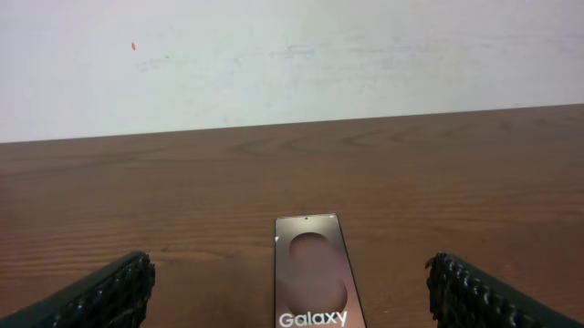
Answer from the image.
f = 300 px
Q: How far is the slim rectangular phone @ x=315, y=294 from the end effector fingertips?
A: Around 19.1cm to the slim rectangular phone.
